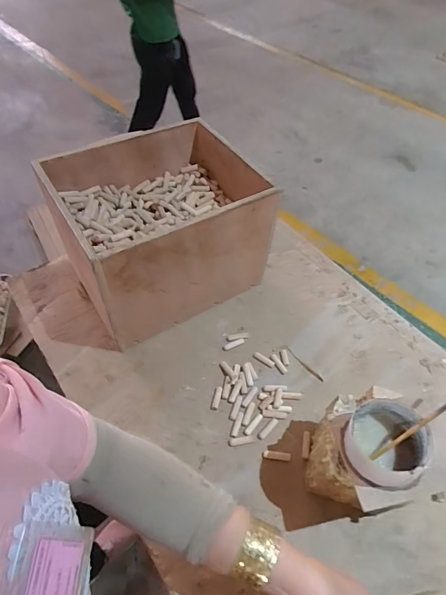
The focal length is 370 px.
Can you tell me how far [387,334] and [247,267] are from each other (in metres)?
0.306

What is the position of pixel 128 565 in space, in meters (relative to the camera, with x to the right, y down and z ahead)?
(-0.302, 0.852, 1.168)

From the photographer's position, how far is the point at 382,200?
2.220 metres

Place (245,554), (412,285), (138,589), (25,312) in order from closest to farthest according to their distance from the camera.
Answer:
(245,554) → (25,312) → (138,589) → (412,285)

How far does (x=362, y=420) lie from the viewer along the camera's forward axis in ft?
1.462

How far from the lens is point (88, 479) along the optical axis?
0.350m

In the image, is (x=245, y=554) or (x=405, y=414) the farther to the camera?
(x=405, y=414)

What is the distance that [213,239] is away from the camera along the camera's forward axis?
1.915ft

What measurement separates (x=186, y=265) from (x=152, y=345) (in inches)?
7.26

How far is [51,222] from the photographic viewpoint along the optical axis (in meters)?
2.020

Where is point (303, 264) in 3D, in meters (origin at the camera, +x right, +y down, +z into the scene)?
(0.182, -0.075, 0.831)

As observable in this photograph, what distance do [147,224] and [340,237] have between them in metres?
1.766

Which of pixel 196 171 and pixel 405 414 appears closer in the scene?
pixel 405 414

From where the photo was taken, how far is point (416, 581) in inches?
18.76

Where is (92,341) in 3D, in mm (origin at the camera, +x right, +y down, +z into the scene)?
(-244, 83, 688)

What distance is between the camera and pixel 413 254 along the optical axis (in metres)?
2.042

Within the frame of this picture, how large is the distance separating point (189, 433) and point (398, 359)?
0.409 metres

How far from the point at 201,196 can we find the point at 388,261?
1644mm

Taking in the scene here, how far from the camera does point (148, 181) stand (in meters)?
0.760

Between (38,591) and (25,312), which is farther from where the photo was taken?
(25,312)

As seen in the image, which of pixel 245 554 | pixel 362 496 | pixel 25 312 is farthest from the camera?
pixel 25 312

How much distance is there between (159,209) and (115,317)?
0.265m

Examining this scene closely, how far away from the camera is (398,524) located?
0.515 m
